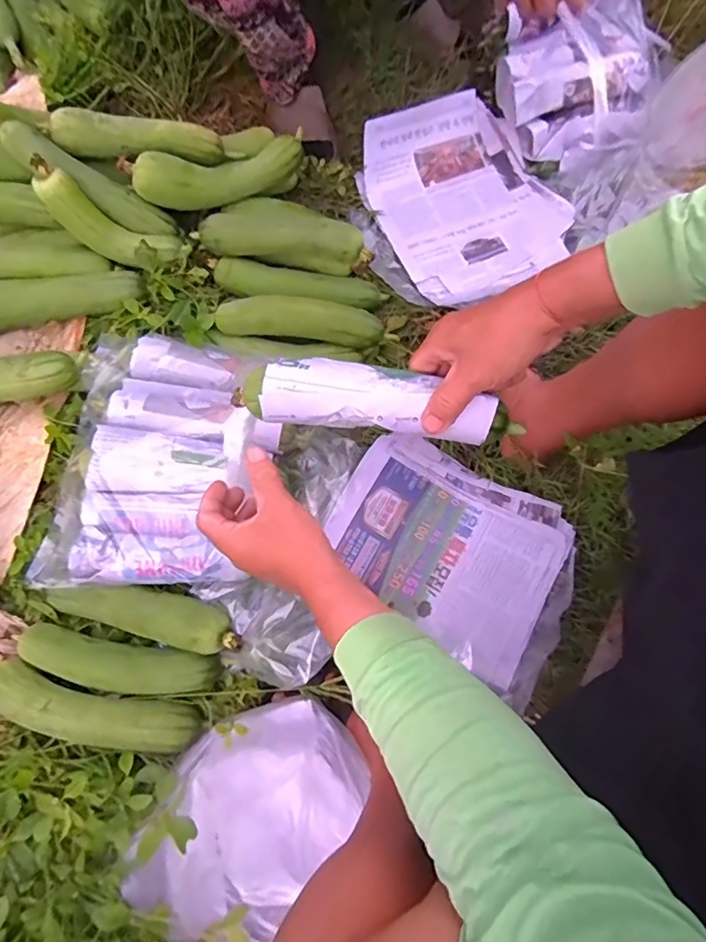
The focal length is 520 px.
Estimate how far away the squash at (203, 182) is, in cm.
75.7
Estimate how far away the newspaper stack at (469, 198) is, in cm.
78.4
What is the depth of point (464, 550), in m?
0.637
